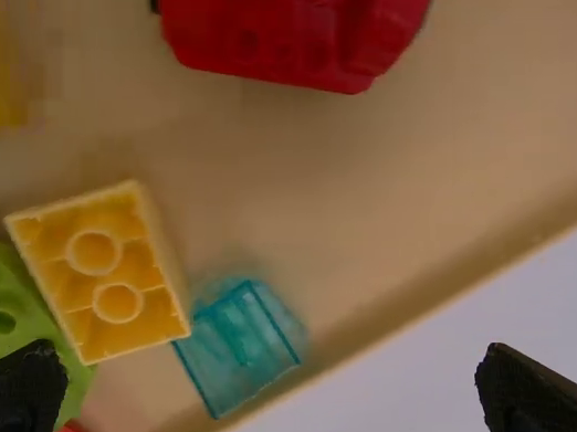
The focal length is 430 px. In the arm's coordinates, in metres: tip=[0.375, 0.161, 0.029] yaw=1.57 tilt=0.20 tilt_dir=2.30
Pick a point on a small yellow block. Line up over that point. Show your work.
Small yellow block: at (97, 265)
Going straight down, the gripper lands at: (249, 281)
Gap right in the picture ≈ -0.040 m
Gap up in the picture ≈ 0.014 m
Picture right, in the arm's axes = (cos(yaw), sin(yaw)) = (cos(1.57), sin(1.57)) = (0.001, 1.000)
Picture up, in the arm's axes = (-sin(yaw), cos(yaw)) = (-1.000, 0.001)
Move = gap right × picture right + gap up × picture up = -0.040 × (0.001, 1.000) + 0.014 × (-1.000, 0.001) = (-0.014, -0.040) m
Target = tip + move = (0.375, 0.161) + (-0.014, -0.040) = (0.361, 0.121) m
Distance to move = √((-0.014)² + (-0.040)²) = 0.042 m
Already lined up (within 0.02 m)? 0.042 ≥ 0.02, so no
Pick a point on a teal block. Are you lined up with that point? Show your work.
Teal block: at (240, 346)
Going straight down, the gripper lands at: (249, 281)
Gap right in the picture ≈ -0.003 m
Gap up in the picture ≈ -0.019 m
Picture right, in the arm's axes = (cos(yaw), sin(yaw)) = (cos(1.57), sin(1.57)) = (0.001, 1.000)
Picture up, in the arm's axes = (-sin(yaw), cos(yaw)) = (-1.000, 0.001)
Move = gap right × picture right + gap up × picture up = -0.003 × (0.001, 1.000) + (-0.019) × (-1.000, 0.001) = (0.019, -0.003) m
Target = tip + move = (0.375, 0.161) + (0.019, -0.003) = (0.394, 0.158) m
Distance to move = √(0.019² + (-0.003)²) = 0.019 m
Lined up (within 0.02 m)? 0.019 < 0.02, so yes
